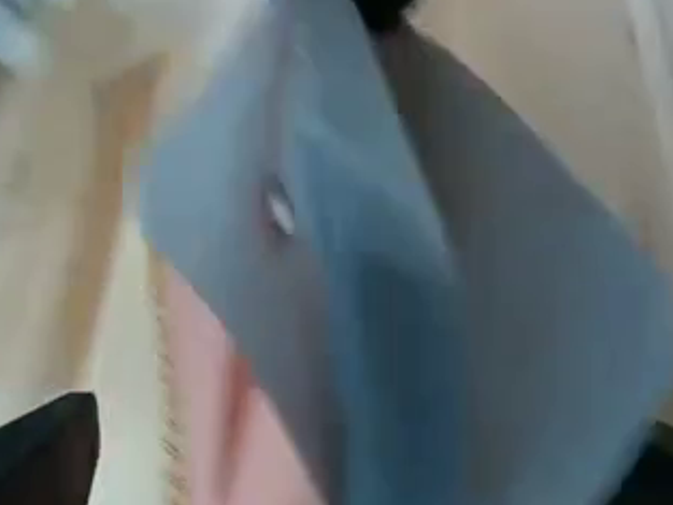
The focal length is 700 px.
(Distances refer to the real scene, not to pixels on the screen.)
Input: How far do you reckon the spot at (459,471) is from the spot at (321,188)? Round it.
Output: roughly 4 cm
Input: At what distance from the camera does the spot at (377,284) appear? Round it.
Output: roughly 8 cm
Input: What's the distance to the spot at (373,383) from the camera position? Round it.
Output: roughly 8 cm
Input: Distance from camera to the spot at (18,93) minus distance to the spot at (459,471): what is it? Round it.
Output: roughly 30 cm
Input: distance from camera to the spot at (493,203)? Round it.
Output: roughly 9 cm
